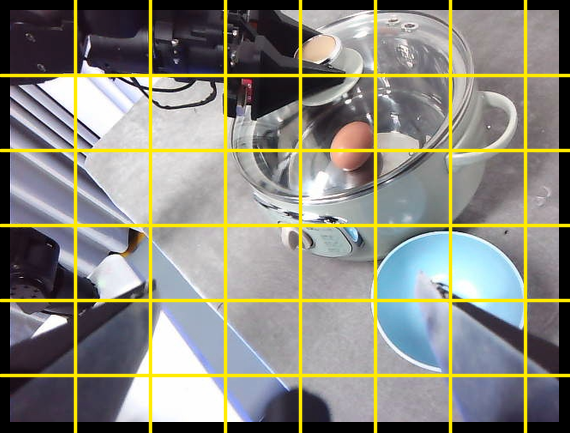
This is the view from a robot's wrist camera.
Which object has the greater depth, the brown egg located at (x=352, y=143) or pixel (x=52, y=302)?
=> pixel (x=52, y=302)
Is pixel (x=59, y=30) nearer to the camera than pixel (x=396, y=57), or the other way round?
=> pixel (x=59, y=30)
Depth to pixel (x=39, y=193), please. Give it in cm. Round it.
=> It's roughly 142 cm from the lens.
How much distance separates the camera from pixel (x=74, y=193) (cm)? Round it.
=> Roughly 152 cm from the viewpoint.
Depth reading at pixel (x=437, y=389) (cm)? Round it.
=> About 34 cm.
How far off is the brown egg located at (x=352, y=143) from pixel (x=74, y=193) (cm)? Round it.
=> 145 cm or so.
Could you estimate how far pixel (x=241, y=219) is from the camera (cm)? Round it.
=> Roughly 54 cm.
